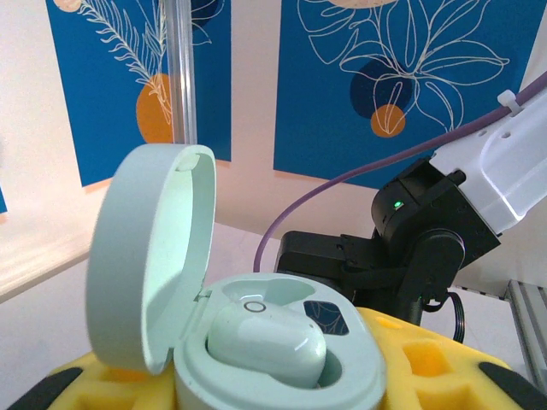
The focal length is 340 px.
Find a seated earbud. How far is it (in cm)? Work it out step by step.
Position in the image: (261, 336)
Edges: (213, 321), (325, 359)
Size in pixels = √((325 - 213)² + (359 - 321)²) = 118 px
True size ≈ 2.2 cm
Distance = focal length × true size / size in pixels = 340 × 2.2 / 118 = 6.3 cm
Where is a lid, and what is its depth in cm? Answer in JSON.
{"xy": [130, 307], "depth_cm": 4.9}
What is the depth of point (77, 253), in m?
0.626
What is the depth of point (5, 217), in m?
0.504
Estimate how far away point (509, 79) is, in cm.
52.1
